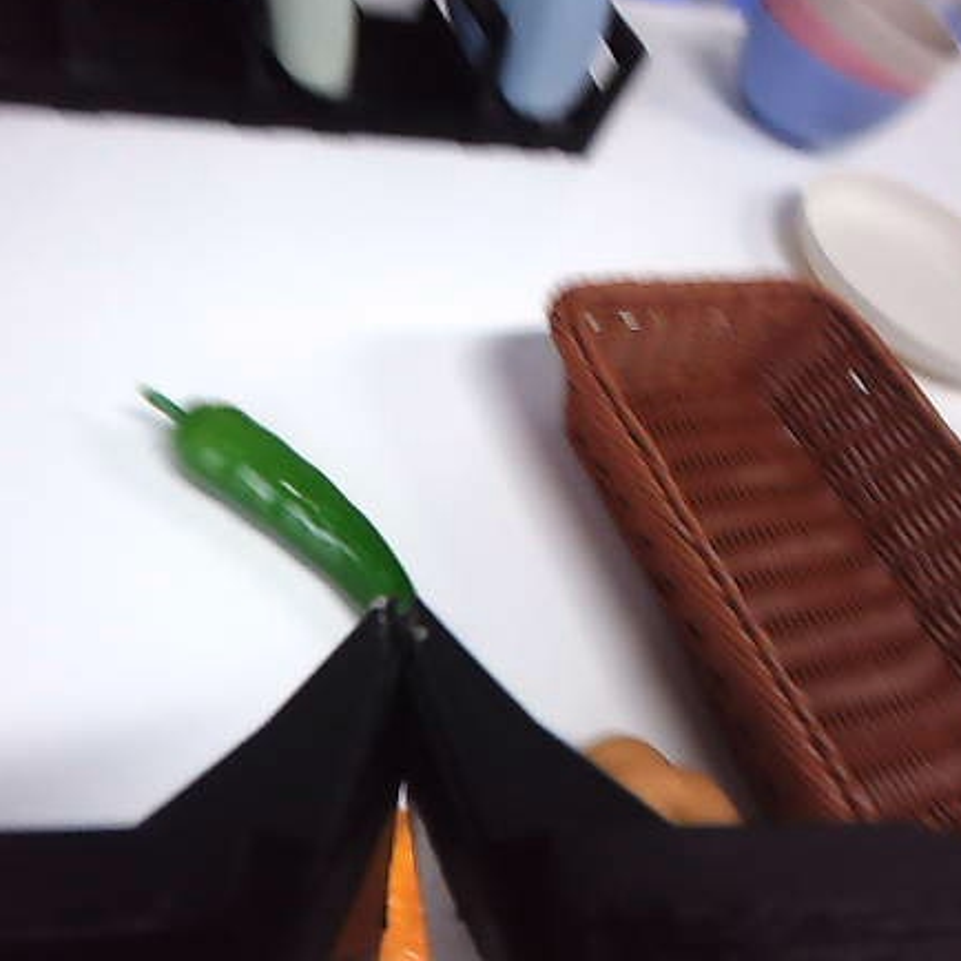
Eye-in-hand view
| the cucumber actual length | 0.131 metres |
| the cucumber est. width | 0.031 metres |
| the cucumber depth | 0.369 metres |
